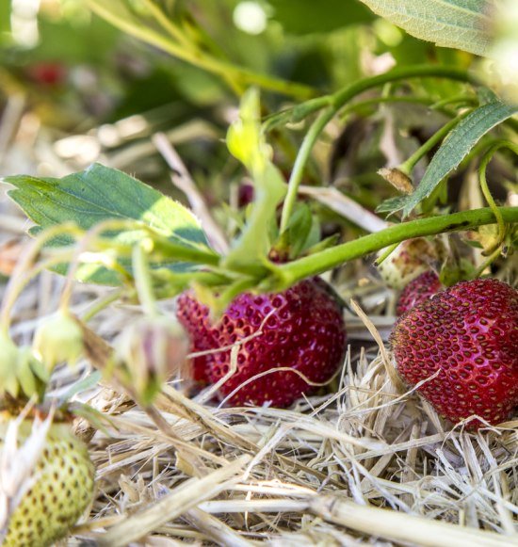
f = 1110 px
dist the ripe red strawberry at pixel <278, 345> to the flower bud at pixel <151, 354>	2.9 inches
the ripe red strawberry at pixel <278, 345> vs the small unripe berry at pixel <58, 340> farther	The ripe red strawberry
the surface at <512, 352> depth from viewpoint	8.3 inches
